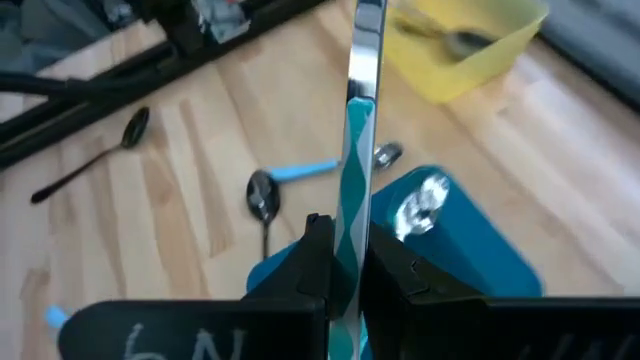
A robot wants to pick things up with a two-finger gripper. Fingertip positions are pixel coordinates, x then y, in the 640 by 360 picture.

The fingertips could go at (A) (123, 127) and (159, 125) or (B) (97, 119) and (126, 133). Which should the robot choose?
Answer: A

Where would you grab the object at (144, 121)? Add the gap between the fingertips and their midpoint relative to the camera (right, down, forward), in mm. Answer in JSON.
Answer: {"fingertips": [[123, 122], [156, 135]], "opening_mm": 68, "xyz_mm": [-242, -69, 439]}

